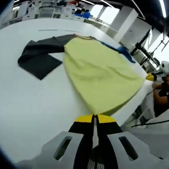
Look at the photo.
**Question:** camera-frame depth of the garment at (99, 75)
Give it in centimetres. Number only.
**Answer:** 22.2

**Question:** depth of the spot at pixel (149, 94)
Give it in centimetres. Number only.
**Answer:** 56.3

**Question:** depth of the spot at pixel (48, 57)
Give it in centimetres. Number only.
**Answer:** 20.4

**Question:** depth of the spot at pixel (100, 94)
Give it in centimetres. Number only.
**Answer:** 18.5

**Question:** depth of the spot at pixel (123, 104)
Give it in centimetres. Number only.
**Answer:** 19.4

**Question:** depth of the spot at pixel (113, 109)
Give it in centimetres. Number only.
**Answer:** 17.2

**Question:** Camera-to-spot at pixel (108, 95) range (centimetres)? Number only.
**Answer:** 19.2

